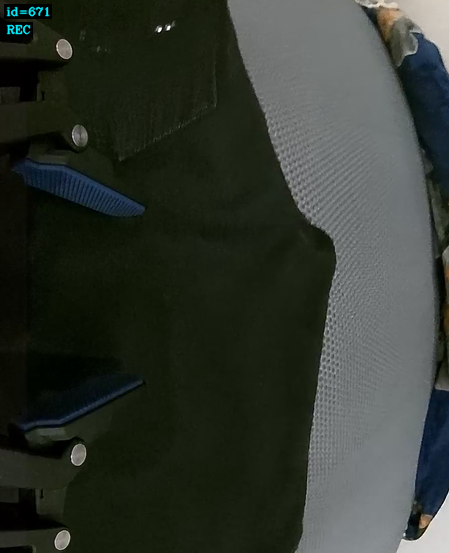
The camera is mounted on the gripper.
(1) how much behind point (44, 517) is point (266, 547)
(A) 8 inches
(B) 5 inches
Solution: (B) 5 inches
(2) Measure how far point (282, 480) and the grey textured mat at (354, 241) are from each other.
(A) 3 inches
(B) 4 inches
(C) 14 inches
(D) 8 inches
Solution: (D) 8 inches
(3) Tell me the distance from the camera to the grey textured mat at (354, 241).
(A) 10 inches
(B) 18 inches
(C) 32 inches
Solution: (A) 10 inches
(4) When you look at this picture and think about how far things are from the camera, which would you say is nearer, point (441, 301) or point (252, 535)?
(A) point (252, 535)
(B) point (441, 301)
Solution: (A) point (252, 535)
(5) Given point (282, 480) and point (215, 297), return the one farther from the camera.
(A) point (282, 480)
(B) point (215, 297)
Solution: (A) point (282, 480)
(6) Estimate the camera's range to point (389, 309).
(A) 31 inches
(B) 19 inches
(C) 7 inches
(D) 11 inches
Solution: (D) 11 inches
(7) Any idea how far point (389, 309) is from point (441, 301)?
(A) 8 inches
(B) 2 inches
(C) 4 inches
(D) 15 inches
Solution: (A) 8 inches
